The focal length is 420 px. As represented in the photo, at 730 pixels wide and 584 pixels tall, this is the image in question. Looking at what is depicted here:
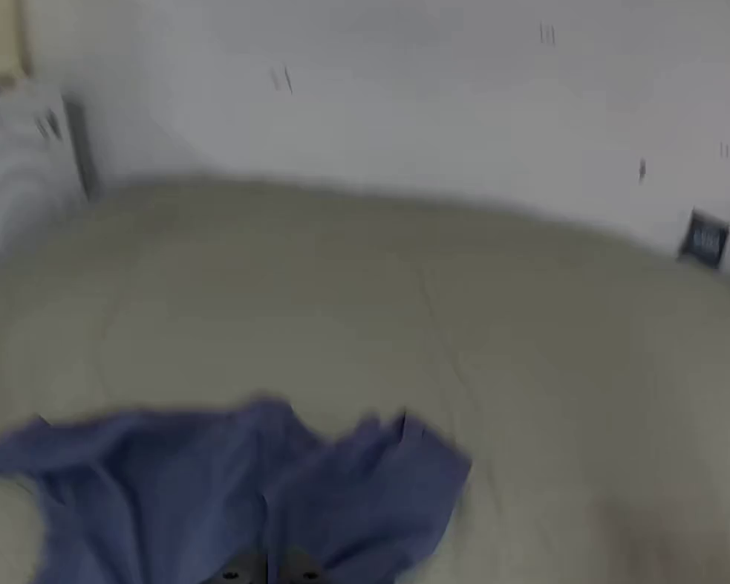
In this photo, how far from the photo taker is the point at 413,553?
26.4cm

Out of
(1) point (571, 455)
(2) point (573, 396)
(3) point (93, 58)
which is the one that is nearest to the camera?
(1) point (571, 455)

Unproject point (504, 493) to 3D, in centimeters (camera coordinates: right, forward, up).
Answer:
(12.6, 32.3, -16.4)

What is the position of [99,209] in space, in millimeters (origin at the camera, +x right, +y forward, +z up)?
(-520, 729, 187)

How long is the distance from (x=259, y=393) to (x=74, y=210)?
661 millimetres

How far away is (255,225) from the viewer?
2.237 feet

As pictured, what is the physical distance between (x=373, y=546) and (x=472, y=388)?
0.673 ft

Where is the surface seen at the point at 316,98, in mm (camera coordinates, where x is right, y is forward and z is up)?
(-103, 1022, 499)

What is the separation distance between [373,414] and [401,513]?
0.361ft

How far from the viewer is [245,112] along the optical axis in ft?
3.452

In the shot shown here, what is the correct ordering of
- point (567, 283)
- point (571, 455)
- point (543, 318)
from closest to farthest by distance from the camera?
point (571, 455) → point (543, 318) → point (567, 283)

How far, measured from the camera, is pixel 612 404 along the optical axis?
1.395ft

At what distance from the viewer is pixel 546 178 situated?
1.065m

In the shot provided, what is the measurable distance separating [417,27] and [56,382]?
40.29 inches

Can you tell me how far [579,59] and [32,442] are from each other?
1255mm

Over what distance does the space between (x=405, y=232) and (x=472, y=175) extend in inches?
19.38

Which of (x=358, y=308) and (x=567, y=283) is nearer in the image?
(x=358, y=308)

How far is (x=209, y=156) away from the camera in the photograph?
112.5 centimetres

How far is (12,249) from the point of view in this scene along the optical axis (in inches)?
23.16

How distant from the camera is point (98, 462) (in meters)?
0.274

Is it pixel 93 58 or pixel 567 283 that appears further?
pixel 93 58

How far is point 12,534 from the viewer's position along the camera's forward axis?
213 mm
